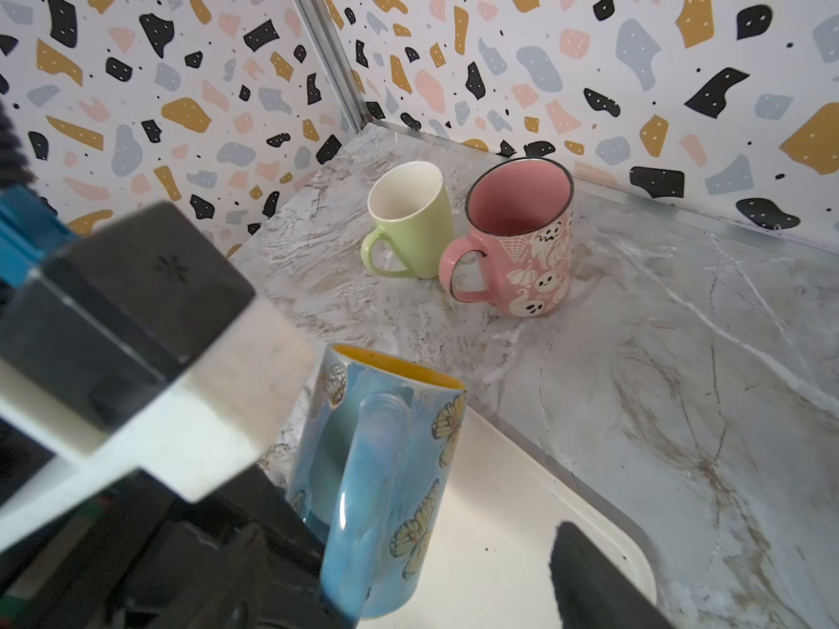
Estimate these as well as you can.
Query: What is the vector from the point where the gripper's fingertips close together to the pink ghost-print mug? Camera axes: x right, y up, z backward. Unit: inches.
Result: [4.1, 6.4, -10.1]
